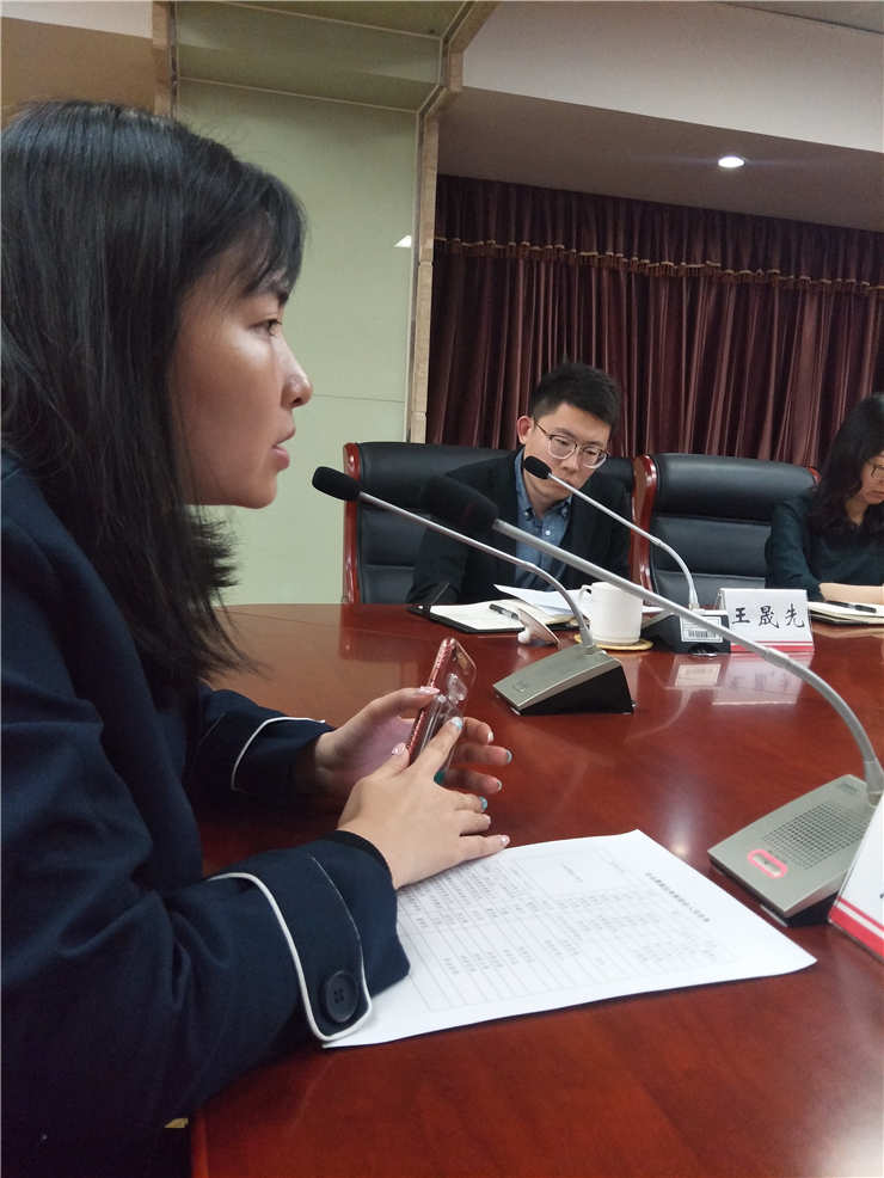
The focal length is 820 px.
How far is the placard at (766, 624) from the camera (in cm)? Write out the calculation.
Endpoints: (719, 606), (808, 606)
True size ≈ 14.7 cm
Size in pixels = 808 - 719 = 89 px
Depth = focal length * true size / size in pixels = 820 * 14.7 / 89 = 135.4 cm
